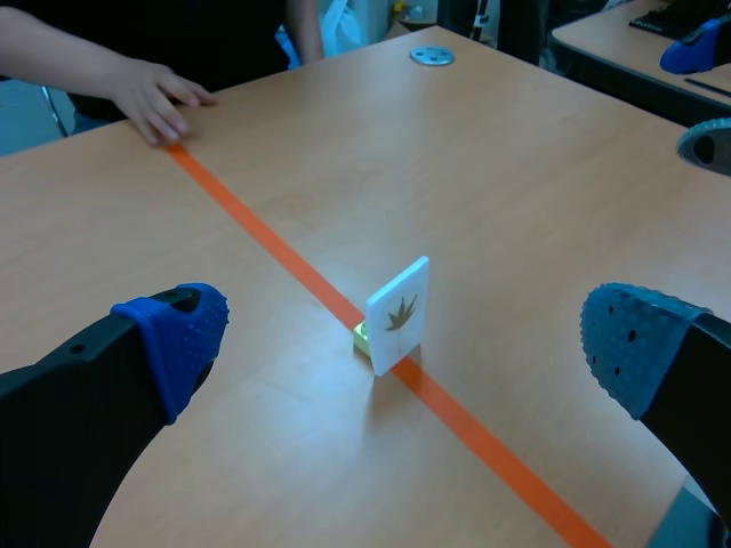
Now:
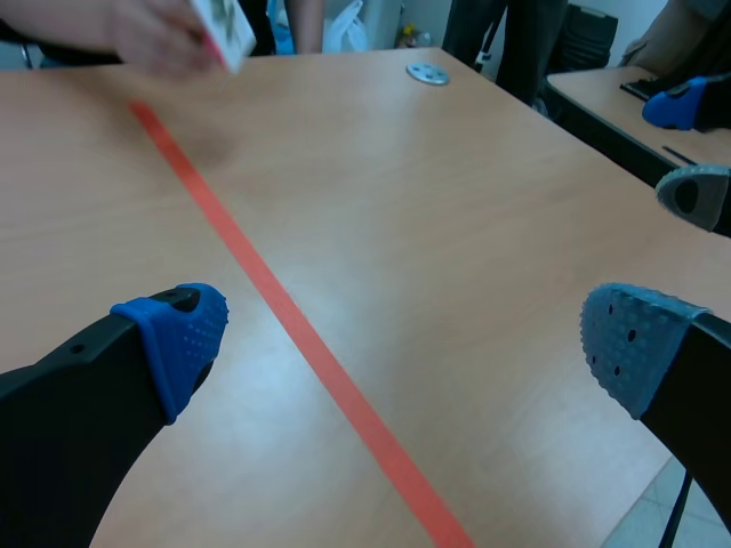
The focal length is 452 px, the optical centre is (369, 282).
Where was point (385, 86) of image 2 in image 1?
[393, 77]
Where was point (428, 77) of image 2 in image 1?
[433, 59]
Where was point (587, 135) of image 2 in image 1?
[602, 83]
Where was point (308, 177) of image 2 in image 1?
[340, 183]
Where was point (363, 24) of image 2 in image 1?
[354, 11]
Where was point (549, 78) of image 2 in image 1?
[554, 32]
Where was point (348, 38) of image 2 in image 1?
[342, 28]
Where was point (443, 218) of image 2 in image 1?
[475, 199]
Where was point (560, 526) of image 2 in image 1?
[638, 473]
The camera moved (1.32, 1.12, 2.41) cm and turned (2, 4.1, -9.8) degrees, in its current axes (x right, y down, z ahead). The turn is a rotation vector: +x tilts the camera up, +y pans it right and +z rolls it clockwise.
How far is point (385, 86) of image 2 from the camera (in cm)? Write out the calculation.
In image 1: (393, 77)
Lens distortion: small
Corrected for the turn = (393, 77) rotated by (-2, -4.1, 9.8) degrees = (393, 101)
Parallax in y = 101 − 86 = 15 px
Pixels from centre = 101 − 282 = -181 px
Depth = (focal length × move down − pixels from centre × move ahead) ÷ parallax = (452 × 1.12 − (-181) × 2.41) ÷ 15 = (506.24 − (-436.21)) ÷ 15 = 942.45 ÷ 15 = 62.8 cm
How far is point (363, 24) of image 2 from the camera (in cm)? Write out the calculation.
In image 1: (354, 11)
Lens distortion: small
Corrected for the turn = (354, 11) rotated by (-2, -4.1, 9.8) degrees = (367, 30)
Parallax in y = 30 − 24 = 6 px, too small to triangulate
Estimated depth ≈ 179.8 cm
